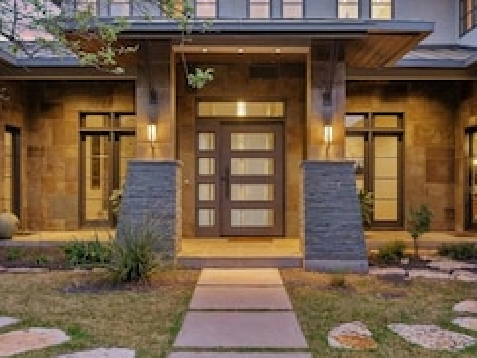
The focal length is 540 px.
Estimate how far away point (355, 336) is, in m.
4.184
